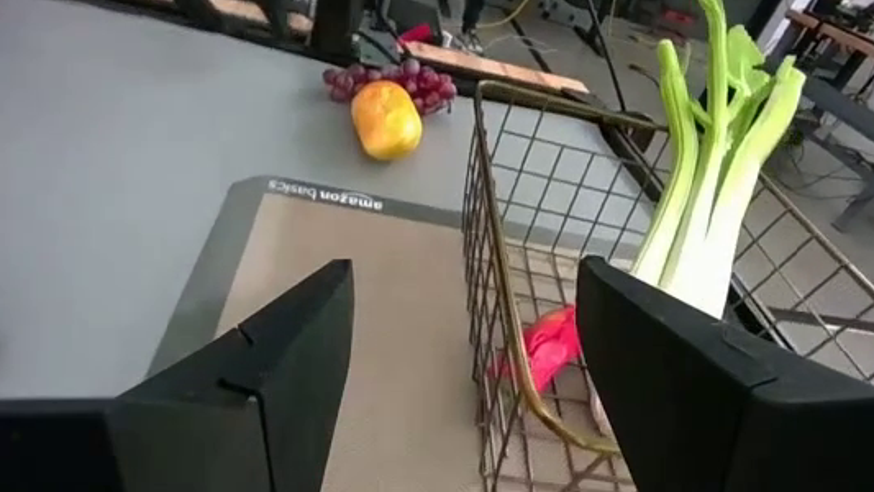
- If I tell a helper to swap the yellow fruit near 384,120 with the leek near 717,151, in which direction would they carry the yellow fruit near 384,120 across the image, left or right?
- Right.
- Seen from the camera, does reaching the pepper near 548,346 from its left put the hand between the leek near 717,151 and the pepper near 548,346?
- No.
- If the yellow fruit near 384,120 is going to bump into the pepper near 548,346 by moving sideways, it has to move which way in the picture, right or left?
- Right.
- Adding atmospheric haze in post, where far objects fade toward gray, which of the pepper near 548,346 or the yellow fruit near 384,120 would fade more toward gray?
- The yellow fruit.
